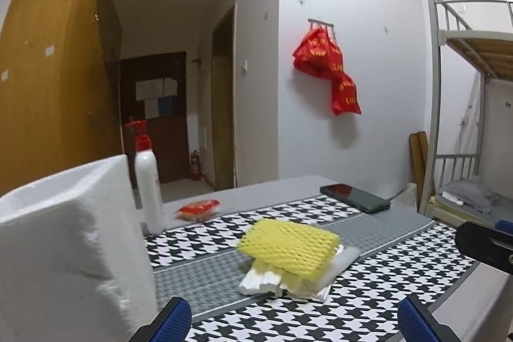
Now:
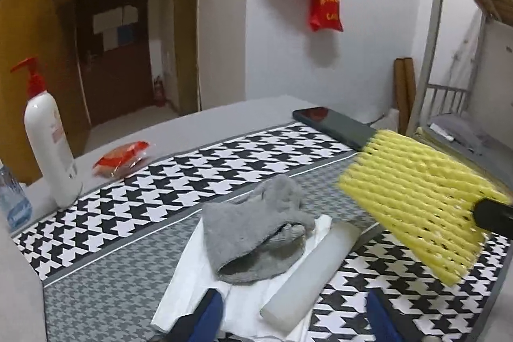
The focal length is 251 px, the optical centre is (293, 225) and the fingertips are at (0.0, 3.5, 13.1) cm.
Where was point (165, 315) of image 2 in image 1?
[247, 284]
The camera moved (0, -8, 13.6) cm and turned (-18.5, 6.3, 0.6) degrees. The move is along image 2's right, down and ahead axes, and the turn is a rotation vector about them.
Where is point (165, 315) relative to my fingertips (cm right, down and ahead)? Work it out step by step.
Match in image 1: (247, 284)
Lens distortion: too large to triangulate
Depth ≈ 13.4 cm
Right of the camera ≈ -8.0 cm
Down from the camera ≈ 5.6 cm
From the fingertips = (right, down, depth) - fingertips = (-8.0, 5.6, 13.4) - (0.0, 3.5, 13.1) = (-8.0, 2.1, 0.3) cm
Between the fingers? no
